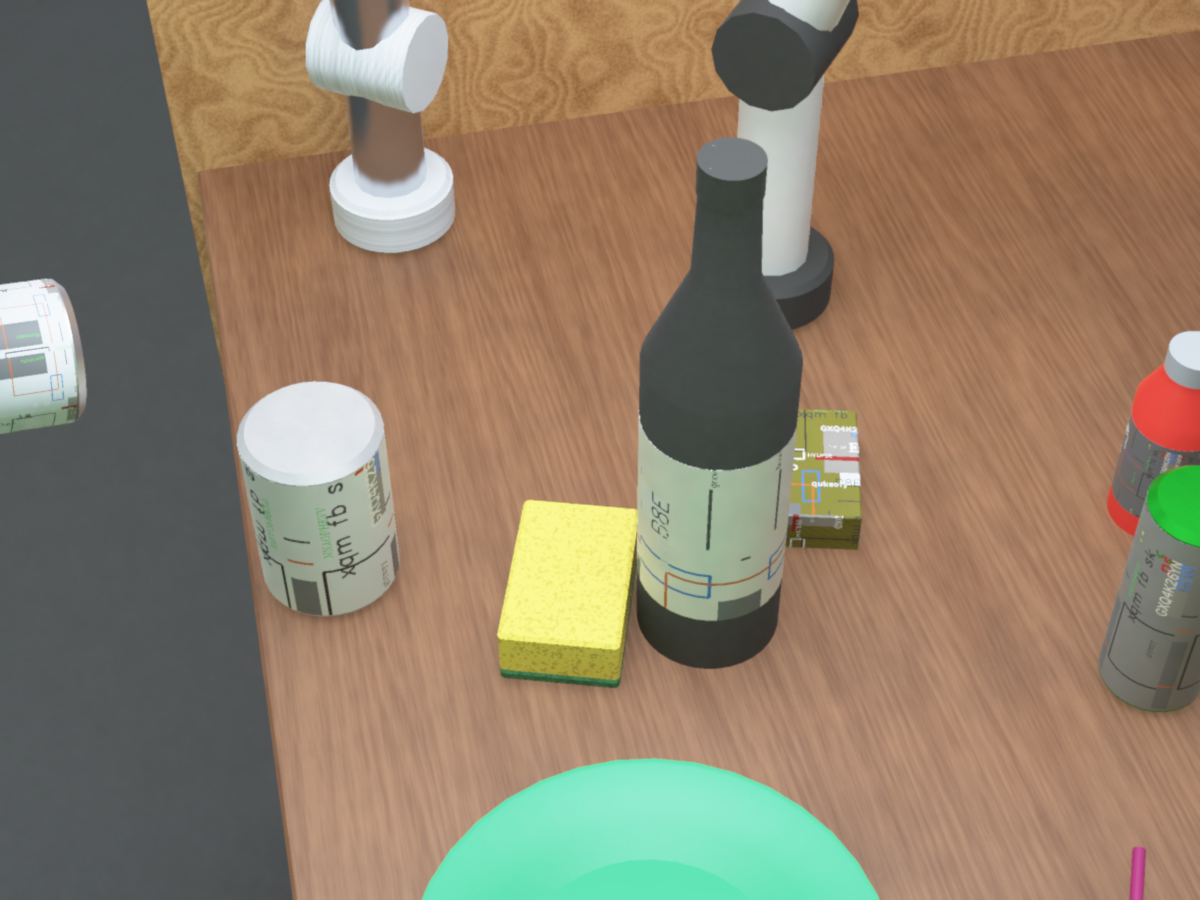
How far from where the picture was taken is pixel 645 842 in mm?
910

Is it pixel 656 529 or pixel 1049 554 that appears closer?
pixel 656 529

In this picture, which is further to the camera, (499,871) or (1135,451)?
(1135,451)

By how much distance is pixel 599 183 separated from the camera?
1276mm

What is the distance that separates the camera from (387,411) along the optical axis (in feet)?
3.692

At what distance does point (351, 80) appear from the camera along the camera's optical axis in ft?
3.747

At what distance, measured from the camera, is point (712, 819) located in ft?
2.993

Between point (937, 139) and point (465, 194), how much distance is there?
12.89 inches

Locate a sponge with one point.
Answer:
(569, 594)

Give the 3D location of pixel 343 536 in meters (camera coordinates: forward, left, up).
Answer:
(0.971, 0.131, -0.044)

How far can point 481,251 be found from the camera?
4.027ft

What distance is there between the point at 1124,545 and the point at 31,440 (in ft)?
4.915

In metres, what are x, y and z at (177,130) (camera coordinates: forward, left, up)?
(1.262, 0.280, 0.212)

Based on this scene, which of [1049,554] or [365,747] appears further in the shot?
[1049,554]

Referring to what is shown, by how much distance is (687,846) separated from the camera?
0.908m

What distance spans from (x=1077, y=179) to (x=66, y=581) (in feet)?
4.045

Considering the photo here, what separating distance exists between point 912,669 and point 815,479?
122 millimetres

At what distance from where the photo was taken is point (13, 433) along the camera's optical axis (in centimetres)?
221.4
